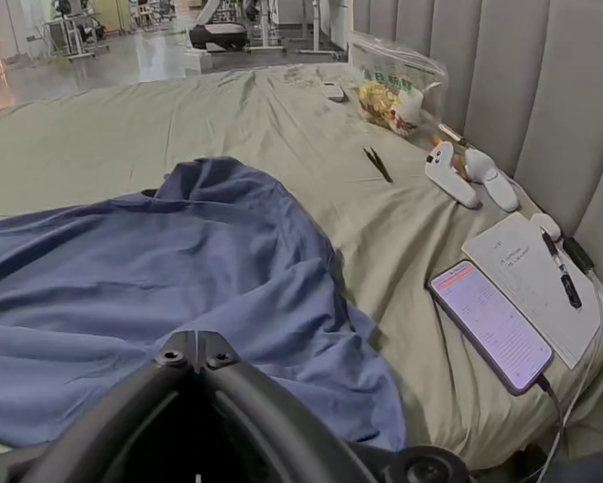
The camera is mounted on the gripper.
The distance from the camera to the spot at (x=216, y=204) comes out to 42.9 cm.
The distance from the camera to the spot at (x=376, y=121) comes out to 68.3 cm.
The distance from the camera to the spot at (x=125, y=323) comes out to 29.8 cm.
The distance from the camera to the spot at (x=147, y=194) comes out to 44.7 cm.
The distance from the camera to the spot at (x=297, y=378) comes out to 26.8 cm.
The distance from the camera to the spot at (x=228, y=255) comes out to 38.0 cm.
